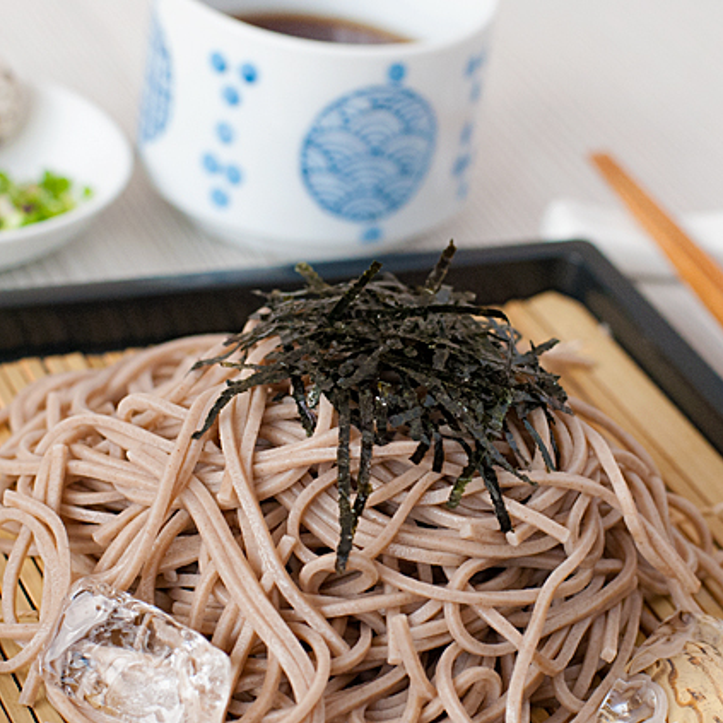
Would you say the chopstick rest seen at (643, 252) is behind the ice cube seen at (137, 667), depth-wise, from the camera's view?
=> yes
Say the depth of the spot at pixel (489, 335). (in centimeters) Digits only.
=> 27.7
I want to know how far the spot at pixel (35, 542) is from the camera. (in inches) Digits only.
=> 10.9
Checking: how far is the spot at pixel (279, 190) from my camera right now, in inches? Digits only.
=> 13.5
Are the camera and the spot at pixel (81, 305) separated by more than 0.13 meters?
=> yes
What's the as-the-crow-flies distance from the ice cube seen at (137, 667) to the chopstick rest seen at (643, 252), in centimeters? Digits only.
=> 17.4
